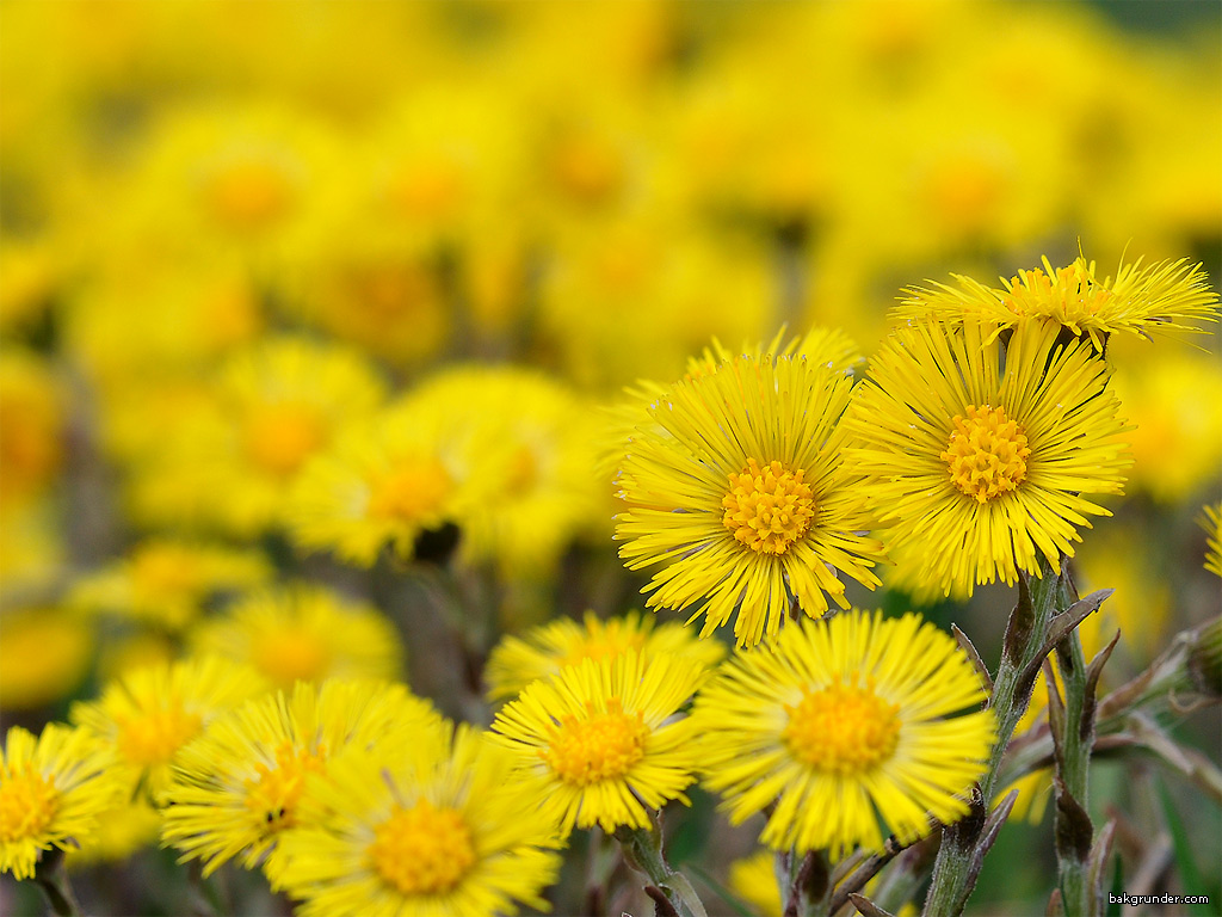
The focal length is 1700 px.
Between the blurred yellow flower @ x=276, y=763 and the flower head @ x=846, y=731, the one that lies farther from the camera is the blurred yellow flower.
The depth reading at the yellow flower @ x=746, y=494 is 15.2 cm.
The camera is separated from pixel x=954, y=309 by 14.4 cm.
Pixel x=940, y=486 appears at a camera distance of 14.7 cm.
